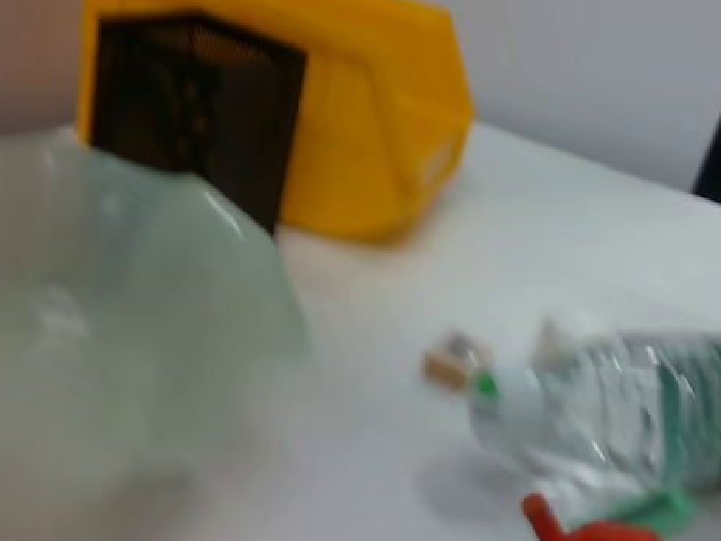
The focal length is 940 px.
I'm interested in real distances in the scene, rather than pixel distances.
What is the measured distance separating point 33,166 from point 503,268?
0.879 ft

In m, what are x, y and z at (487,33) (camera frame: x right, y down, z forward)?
(0.112, -0.210, 0.829)

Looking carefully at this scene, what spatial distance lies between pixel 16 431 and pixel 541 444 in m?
0.191

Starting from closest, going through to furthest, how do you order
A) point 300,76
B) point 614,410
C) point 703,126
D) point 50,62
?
point 614,410
point 300,76
point 50,62
point 703,126

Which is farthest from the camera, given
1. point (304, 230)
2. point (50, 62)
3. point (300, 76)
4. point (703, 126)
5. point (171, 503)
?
point (703, 126)

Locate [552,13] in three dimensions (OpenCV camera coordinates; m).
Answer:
(0.165, -0.222, 0.805)

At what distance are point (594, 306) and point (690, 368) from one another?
169 mm

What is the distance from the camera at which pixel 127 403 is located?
0.359 m

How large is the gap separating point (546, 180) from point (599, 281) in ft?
0.566

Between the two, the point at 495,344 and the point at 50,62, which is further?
the point at 50,62

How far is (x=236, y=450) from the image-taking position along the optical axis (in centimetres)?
35.2

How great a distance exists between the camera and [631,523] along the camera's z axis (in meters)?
0.351

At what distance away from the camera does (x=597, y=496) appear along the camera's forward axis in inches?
14.67

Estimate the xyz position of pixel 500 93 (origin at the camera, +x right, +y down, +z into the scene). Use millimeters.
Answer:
(126, -160, 846)

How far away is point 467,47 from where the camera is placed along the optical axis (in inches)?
33.00

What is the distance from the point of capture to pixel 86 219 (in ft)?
1.364

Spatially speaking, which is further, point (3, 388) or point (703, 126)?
point (703, 126)

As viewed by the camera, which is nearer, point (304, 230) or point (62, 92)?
point (304, 230)

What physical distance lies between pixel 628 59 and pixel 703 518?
51.5 centimetres

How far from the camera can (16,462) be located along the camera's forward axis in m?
0.321

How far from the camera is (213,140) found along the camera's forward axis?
1.367ft

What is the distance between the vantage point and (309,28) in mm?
478

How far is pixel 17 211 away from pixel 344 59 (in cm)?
17.5
